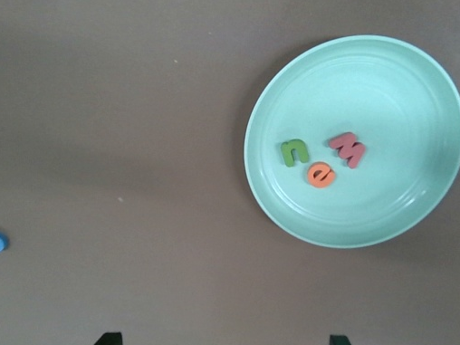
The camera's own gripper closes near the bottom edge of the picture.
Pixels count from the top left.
(1) Teleop check — nudging the hand 12 inches forward, would it still be short of the blue plate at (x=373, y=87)? Answer yes or no.
Solution: No
(2) In the camera's picture, would you move the gripper up or down to point at the blue plate?
Solution: Up
(3) does the gripper need to shift left to line up with the blue plate
Answer yes or no.
Solution: No
